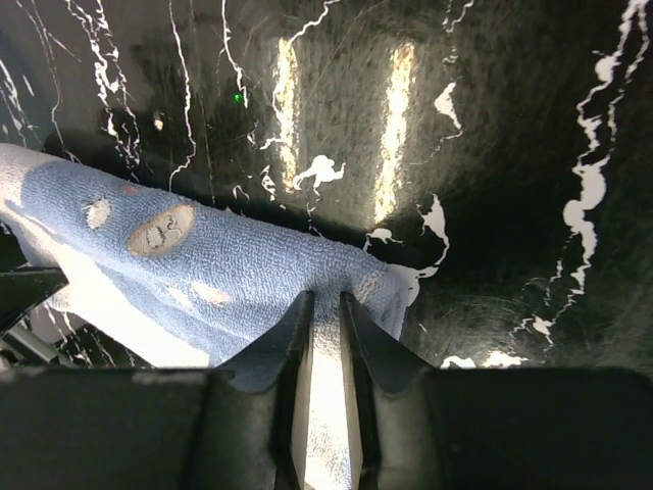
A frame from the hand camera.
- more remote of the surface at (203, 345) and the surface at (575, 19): the surface at (203, 345)
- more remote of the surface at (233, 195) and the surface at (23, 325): the surface at (23, 325)
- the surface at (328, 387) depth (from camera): 157 millimeters
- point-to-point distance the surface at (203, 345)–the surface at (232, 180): 93 millimeters
